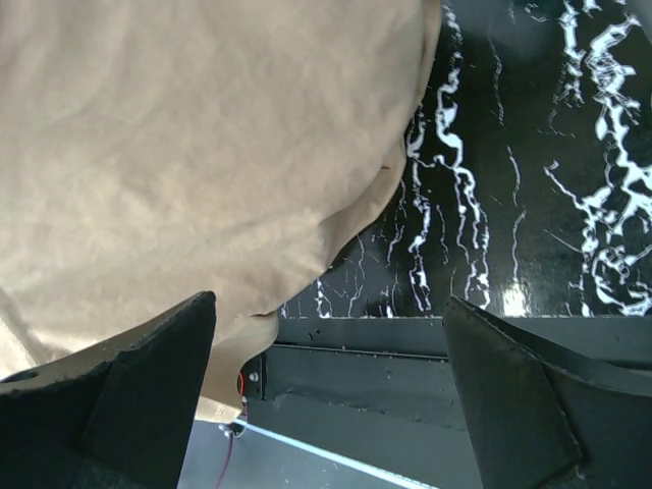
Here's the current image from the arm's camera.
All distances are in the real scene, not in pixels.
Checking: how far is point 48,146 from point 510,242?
~33.7 centimeters
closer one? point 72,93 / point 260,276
Closer: point 72,93
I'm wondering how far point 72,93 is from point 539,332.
Somewhere around 35.9 centimeters.
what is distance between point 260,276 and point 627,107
Around 30.6 centimeters.
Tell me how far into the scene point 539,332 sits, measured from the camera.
Close to 32.2 centimeters.
